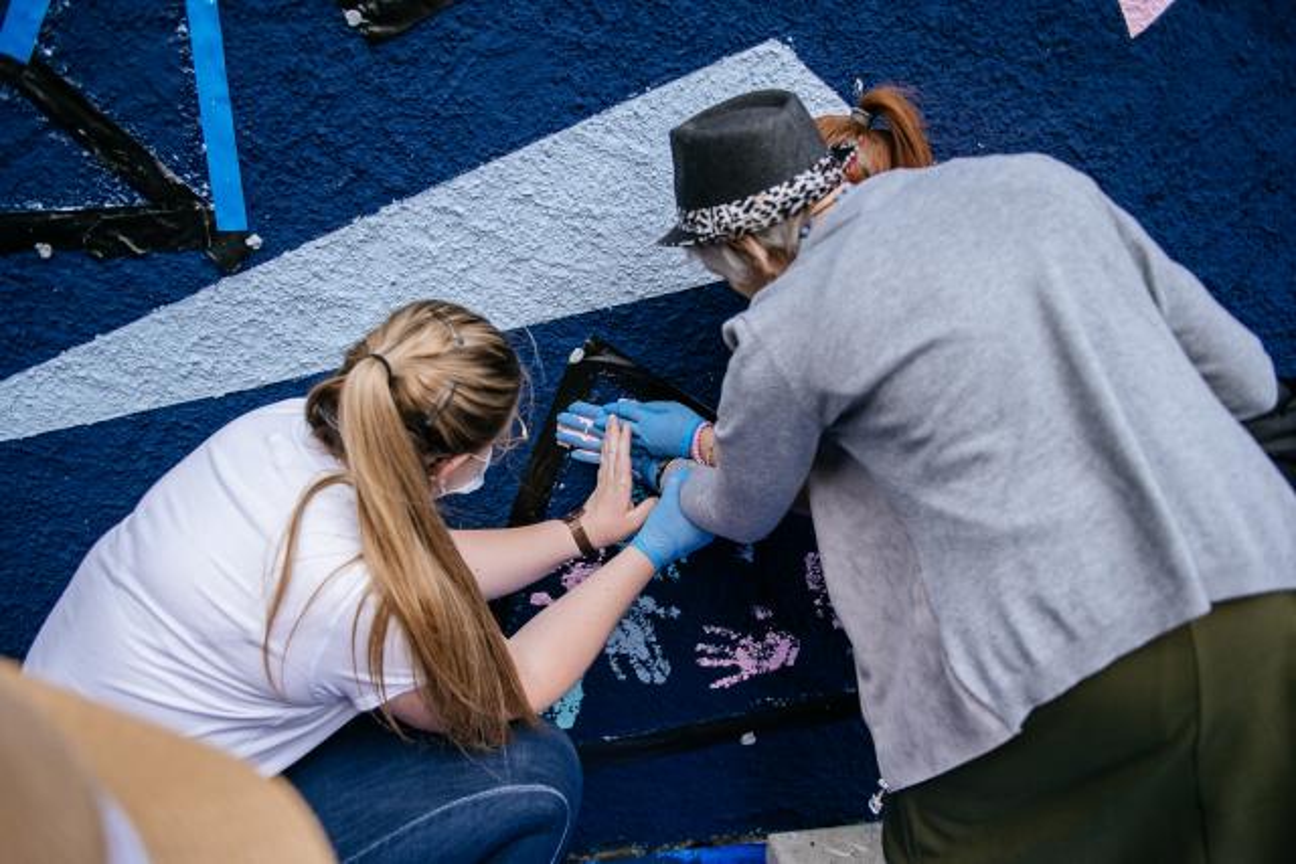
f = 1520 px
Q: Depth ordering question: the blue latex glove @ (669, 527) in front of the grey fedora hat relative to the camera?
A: no
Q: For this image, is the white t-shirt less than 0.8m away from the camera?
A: no
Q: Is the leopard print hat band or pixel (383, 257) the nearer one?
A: the leopard print hat band
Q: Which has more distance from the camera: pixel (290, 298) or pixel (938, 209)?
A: pixel (290, 298)
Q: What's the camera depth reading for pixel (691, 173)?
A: about 1.93m
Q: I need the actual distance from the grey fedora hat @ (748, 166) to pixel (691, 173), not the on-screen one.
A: about 0.08m
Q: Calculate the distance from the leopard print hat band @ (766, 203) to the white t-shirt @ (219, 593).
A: about 0.83m
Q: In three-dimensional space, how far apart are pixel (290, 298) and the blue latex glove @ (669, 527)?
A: about 0.64m
